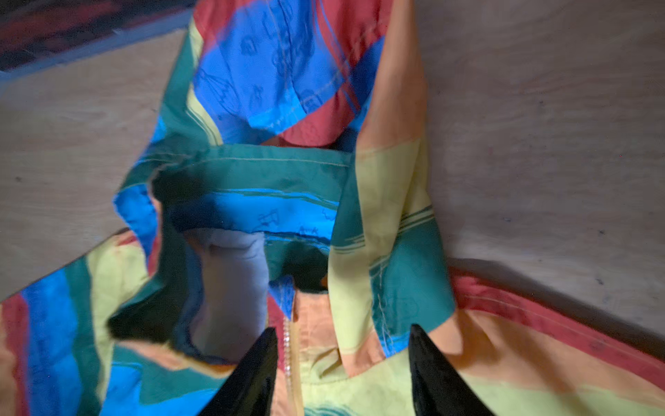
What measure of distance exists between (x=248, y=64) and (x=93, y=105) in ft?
0.869

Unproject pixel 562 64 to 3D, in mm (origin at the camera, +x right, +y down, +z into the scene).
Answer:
(122, -70, 123)

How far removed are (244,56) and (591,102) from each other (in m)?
0.200

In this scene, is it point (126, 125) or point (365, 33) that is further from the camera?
point (126, 125)

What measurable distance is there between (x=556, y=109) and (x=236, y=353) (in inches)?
9.84

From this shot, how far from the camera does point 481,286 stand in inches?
4.96

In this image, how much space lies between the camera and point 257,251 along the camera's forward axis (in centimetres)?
17.5

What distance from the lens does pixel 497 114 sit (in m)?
0.132

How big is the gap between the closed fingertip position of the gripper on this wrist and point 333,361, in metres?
0.062

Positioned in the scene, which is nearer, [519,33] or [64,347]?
[519,33]

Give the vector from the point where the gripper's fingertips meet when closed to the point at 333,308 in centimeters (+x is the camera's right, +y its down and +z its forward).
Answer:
(0.0, 0.1, 3.3)

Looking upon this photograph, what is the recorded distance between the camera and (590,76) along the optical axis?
0.119 metres

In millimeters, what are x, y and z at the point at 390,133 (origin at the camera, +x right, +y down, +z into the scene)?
(26, -31, 107)

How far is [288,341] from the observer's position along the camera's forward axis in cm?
14.6

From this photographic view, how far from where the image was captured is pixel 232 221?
0.170 meters

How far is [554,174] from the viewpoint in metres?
0.123

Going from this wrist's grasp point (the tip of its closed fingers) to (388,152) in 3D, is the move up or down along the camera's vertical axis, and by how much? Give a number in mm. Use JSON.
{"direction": "up", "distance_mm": 74}

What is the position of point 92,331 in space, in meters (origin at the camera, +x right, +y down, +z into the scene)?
(-0.259, 0.125, 0.250)

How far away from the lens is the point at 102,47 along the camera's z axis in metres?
0.280

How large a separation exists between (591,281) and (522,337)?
44mm

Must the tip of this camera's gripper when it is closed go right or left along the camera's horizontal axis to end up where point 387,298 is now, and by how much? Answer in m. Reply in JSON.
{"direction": "right", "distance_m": 0.029}

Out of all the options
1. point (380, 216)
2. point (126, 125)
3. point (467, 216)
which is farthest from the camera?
point (126, 125)

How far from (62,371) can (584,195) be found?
49.7 cm

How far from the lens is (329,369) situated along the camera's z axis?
0.145 meters

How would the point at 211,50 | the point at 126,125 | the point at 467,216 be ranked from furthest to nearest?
the point at 126,125
the point at 211,50
the point at 467,216

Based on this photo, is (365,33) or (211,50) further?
(211,50)

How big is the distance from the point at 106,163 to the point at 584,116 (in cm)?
41.2
